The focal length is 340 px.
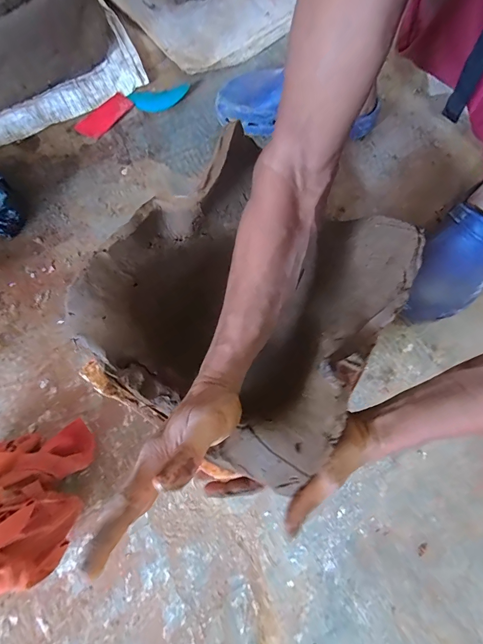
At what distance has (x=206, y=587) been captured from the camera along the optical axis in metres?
0.428

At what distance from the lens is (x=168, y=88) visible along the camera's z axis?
0.641 meters

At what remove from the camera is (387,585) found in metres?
0.425

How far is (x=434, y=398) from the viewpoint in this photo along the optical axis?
336 millimetres

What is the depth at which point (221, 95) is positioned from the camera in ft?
1.897

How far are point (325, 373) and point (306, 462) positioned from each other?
0.273 feet

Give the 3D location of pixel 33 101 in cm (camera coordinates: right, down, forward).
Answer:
(-38.0, -40.1, 62.8)

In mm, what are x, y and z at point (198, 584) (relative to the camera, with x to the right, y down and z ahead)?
(-56, 339, 428)

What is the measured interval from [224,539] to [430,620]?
27.4 centimetres

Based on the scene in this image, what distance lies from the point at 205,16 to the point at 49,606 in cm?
100.2

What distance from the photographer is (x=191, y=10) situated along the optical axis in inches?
26.84

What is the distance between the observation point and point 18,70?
57.7cm

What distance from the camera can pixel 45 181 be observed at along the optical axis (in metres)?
0.597

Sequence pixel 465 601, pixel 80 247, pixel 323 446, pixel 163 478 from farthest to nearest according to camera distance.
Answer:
pixel 80 247
pixel 465 601
pixel 323 446
pixel 163 478

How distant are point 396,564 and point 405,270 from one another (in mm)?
376

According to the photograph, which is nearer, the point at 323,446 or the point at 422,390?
the point at 323,446

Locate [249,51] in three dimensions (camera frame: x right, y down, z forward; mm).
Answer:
(16, -519, 665)

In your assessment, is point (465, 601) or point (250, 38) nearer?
point (465, 601)

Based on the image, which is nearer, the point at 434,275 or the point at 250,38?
the point at 434,275

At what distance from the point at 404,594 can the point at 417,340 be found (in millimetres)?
336

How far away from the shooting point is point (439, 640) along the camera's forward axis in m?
0.408

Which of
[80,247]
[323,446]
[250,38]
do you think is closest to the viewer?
[323,446]

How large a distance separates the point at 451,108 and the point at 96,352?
1.702 ft
